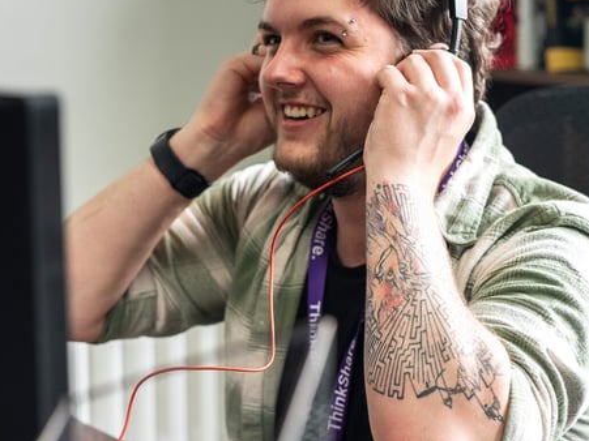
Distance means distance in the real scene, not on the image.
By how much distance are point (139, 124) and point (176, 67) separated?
133mm

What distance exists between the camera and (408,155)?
4.10 ft

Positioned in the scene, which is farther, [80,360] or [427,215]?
[80,360]

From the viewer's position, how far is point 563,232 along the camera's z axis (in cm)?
123

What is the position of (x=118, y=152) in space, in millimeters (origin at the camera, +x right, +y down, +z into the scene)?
(-313, -122, 2273)

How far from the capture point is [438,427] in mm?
1078

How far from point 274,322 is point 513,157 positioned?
15.3 inches

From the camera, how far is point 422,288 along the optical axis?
1.16 meters

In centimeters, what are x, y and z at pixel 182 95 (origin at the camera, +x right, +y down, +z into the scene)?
(-21, -23, 234)

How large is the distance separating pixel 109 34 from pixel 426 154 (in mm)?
1103

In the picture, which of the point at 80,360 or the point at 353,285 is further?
the point at 80,360

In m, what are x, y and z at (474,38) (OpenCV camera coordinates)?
(0.22, -0.22, 1.53)

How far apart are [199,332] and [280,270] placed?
0.87 metres

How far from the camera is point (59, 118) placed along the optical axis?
468mm

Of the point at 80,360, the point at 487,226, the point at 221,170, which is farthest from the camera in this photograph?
the point at 80,360

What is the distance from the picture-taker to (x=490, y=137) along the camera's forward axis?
4.57 ft

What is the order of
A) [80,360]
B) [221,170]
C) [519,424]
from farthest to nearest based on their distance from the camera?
[80,360], [221,170], [519,424]

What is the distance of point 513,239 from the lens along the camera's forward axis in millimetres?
1247

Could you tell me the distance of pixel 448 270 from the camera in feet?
3.91

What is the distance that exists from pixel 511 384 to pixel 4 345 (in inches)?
27.6

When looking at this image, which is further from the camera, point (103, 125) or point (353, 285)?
point (103, 125)

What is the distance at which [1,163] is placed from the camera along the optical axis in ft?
1.50
